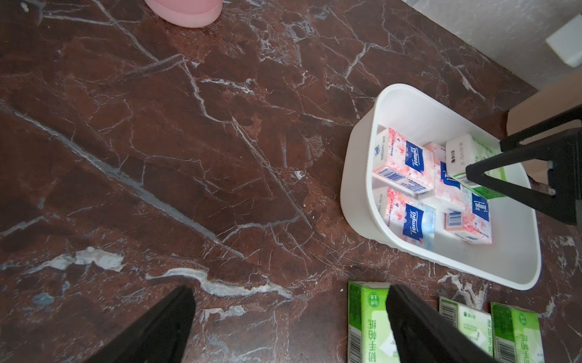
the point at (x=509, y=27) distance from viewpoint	41 cm
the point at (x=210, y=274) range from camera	18 cm
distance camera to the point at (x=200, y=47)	22 cm
